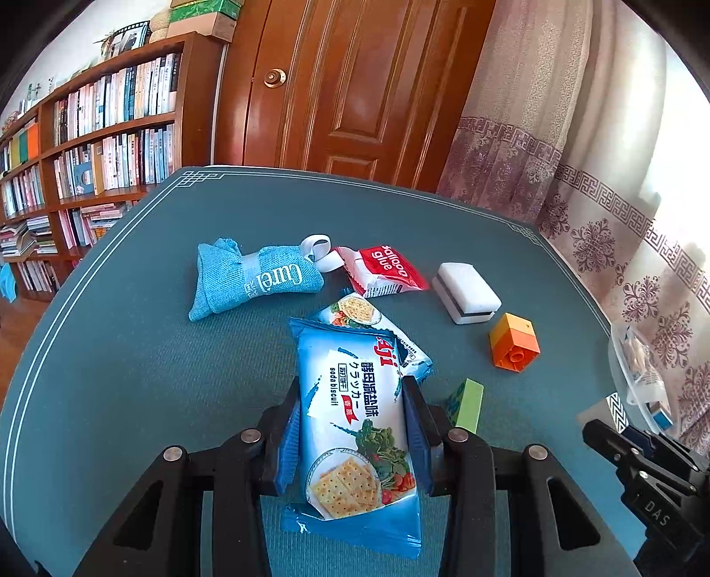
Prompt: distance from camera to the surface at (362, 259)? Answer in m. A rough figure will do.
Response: 0.23 m

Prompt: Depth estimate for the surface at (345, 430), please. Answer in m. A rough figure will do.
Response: 0.10 m

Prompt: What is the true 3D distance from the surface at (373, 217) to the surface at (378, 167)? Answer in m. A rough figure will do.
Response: 0.66 m

